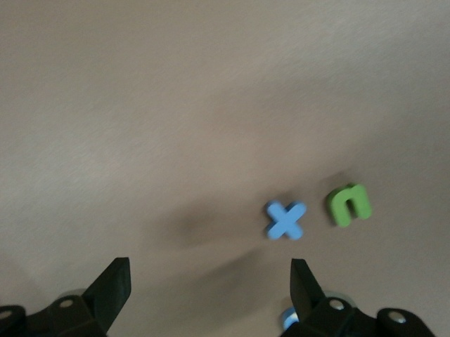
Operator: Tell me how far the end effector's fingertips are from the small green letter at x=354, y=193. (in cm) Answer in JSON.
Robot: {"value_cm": 10.4}
